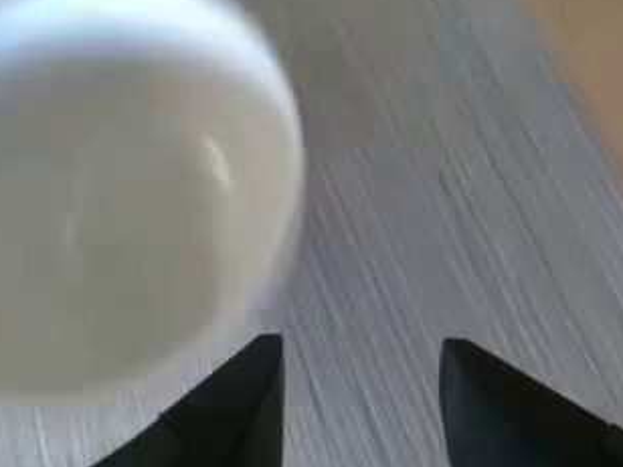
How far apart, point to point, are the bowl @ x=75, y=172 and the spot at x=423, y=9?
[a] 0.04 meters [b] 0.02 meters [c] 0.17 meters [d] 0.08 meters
[c]
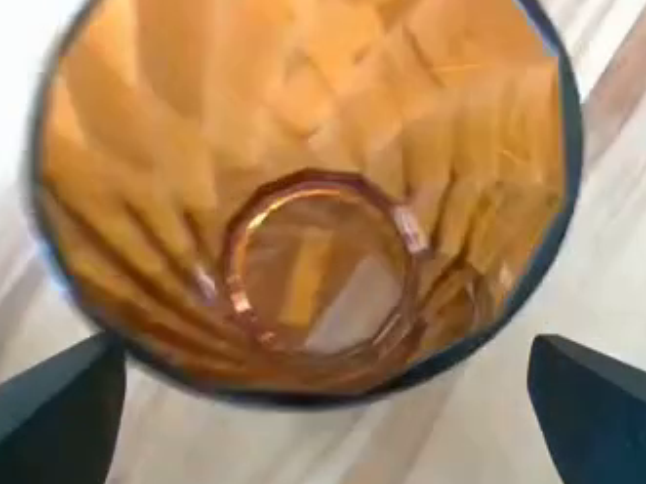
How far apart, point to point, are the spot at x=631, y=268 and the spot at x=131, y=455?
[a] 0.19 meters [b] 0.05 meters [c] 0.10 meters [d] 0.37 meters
[a]
